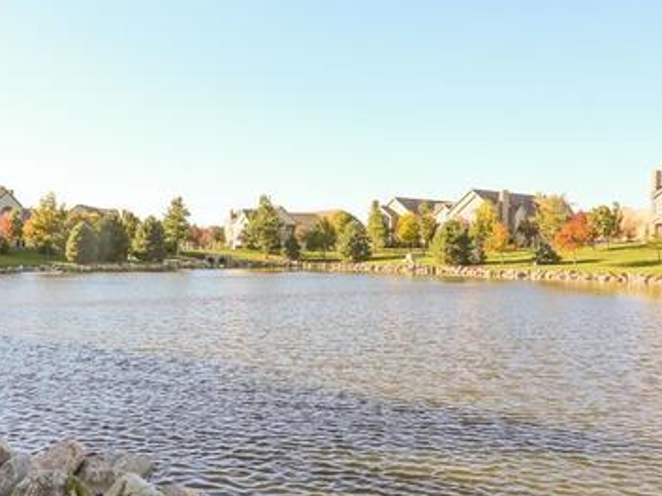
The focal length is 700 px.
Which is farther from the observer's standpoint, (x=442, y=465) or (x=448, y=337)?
(x=448, y=337)

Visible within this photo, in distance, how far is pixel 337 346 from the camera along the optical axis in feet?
100

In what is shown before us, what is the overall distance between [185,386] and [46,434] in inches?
241

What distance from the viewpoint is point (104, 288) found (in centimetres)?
6283

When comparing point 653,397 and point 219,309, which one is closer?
point 653,397

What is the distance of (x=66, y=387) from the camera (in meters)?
20.2

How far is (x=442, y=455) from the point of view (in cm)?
1508

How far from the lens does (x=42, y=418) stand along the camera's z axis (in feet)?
55.1

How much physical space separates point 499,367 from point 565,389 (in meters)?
3.75

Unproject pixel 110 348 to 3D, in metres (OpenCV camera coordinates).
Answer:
(-9.13, 4.16, 27.98)

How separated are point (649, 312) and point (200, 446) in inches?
1525

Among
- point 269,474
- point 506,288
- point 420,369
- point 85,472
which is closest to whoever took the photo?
point 85,472

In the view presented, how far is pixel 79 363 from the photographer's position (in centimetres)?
2416

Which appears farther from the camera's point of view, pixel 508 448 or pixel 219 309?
pixel 219 309

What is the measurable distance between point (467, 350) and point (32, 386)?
17.5 meters

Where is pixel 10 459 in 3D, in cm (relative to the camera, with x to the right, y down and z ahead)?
(-504, 334, 1037)

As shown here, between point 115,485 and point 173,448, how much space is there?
5.29 m

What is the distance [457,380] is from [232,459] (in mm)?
10936

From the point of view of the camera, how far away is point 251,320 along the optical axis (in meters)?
40.1

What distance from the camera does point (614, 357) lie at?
93.8 ft

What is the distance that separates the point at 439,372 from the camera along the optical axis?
2458 cm

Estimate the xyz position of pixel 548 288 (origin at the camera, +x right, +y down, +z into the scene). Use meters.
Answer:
(20.83, 4.07, 72.44)

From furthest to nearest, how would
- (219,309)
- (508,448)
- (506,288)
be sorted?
1. (506,288)
2. (219,309)
3. (508,448)
